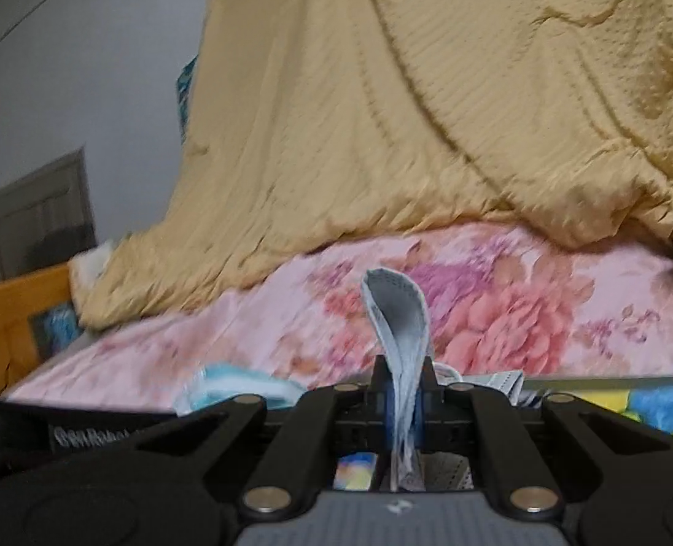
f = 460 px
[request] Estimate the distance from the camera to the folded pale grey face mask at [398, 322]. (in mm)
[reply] Approximately 127mm.
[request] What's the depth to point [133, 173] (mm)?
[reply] Approximately 1319mm.
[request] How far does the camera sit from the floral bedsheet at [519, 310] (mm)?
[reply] Approximately 468mm.
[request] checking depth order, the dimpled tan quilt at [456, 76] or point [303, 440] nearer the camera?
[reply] Point [303, 440].
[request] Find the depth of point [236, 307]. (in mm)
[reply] Approximately 628mm.
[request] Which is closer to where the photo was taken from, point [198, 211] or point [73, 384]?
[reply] Point [73, 384].
